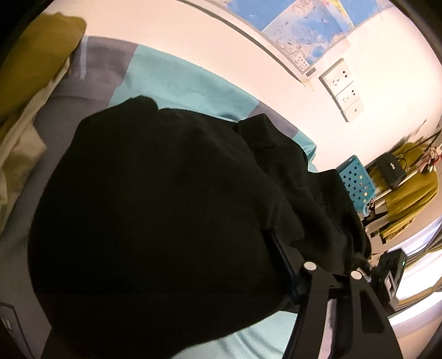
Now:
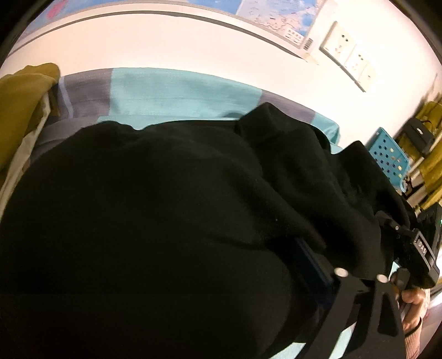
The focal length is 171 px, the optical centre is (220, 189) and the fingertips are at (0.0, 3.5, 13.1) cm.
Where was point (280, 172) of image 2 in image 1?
[272, 175]
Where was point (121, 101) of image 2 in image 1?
[136, 78]
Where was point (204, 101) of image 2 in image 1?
[209, 99]
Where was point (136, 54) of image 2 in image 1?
[165, 39]
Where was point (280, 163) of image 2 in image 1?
[273, 169]
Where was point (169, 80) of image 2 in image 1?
[187, 71]
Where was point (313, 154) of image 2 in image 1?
[300, 168]
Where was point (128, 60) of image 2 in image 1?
[153, 41]
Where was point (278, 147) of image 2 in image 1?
[272, 155]
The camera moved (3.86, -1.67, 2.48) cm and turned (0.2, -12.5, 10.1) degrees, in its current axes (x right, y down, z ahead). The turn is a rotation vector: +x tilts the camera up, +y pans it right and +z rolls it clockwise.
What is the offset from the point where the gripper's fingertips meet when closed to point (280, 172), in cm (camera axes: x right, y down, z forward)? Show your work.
In image 1: (272, 175)
Lens distortion: small
Corrected for the turn = (272, 175) rotated by (-0.2, 12.5, -10.1) degrees = (312, 161)
Shift in x = 312 - 280 = 32 px
Pixels from centre = 312 - 220 = 92 px
Depth = (focal length * move right - pixels from centre * move ahead) / shift = (171 * 3.86 - 92 * 2.48) / 32 = (660.06 - 228.16) / 32 = 431.9 / 32 = 13.5 cm
Right of the camera ~ 4.9 cm
Down from the camera ~ -1.4 cm
Offset = (right, down, depth) - fingertips = (4.9, -1.4, 13.5) - (0.0, 3.5, 13.1) = (4.9, -4.9, 0.4) cm
Between the fingers? no
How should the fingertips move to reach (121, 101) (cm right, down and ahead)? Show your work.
In image 1: (136, 78)
Lens distortion: noticeable, but triangulation still works here
Corrected for the turn = (136, 78) rotated by (-0.2, 12.5, -10.1) degrees = (162, 100)
Shift in x = 162 - 121 = 41 px
Pixels from centre = 162 - 220 = -58 px
Depth = (focal length * move right - pixels from centre * move ahead) / shift = (171 * 3.86 - (-58) * 2.48) / 41 = (660.06 - (-143.84)) / 41 = 803.9 / 41 = 19.6 cm
Right of the camera ~ -14.6 cm
Down from the camera ~ -12.9 cm
Offset = (right, down, depth) - fingertips = (-14.6, -12.9, 19.6) - (0.0, 3.5, 13.1) = (-14.6, -16.4, 6.5) cm
Between the fingers? no
